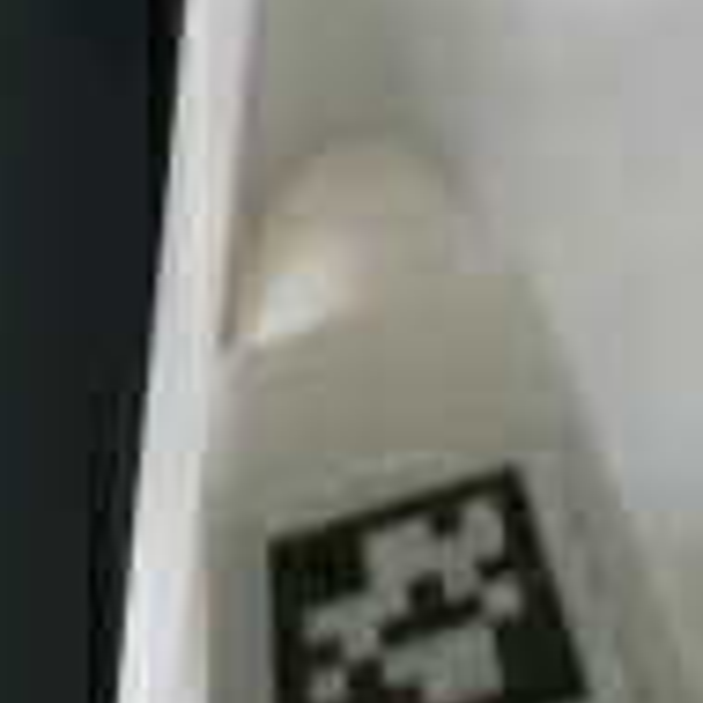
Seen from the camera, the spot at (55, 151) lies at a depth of 5.7 in.
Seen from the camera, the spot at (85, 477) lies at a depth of 6.0 in.
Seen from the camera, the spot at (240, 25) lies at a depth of 4.5 in.
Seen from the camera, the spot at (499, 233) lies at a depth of 5.8 in.
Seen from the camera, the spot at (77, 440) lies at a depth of 5.9 in.
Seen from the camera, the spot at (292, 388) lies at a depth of 4.2 in.
